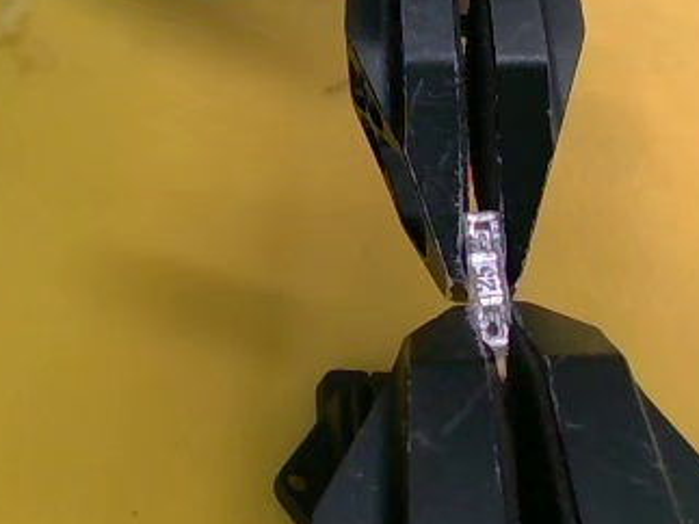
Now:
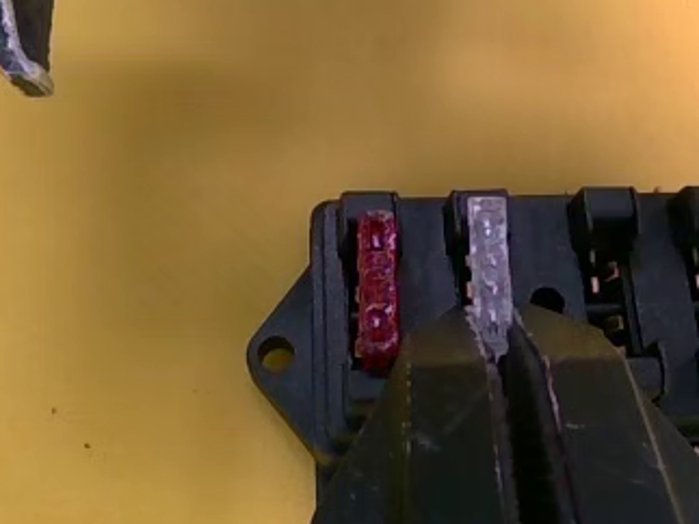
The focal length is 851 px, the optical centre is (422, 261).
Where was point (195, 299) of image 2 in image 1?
[234, 439]
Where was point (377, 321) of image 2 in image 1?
hidden
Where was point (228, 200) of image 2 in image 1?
[257, 365]
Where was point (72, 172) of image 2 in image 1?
[140, 333]
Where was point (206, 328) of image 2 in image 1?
[242, 461]
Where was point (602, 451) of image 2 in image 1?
on the gripper
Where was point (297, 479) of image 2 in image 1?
out of view
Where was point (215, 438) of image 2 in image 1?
out of view
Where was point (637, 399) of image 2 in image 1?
on the gripper
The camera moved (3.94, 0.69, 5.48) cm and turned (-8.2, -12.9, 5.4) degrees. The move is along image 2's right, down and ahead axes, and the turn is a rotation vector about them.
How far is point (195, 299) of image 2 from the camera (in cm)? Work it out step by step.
Match in image 1: (234, 439)
Lens distortion: small
Without the rotation = (234, 439) rotated by (8.2, 12.9, -5.4) degrees = (441, 319)
Disparity in x = 441 - 195 = 246 px
Pixels from centre = 441 - 422 = 19 px
Depth = (focal length * move right - pixels from centre * move ahead) / disparity = (851 * 3.94 - 19 * 5.48) / 246 = (3352.94 - 104.12) / 246 = 3248.82 / 246 = 13.2 cm
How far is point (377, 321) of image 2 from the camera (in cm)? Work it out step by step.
Match in image 1: hidden, so can't triangulate
Depth by eye: about 11.2 cm
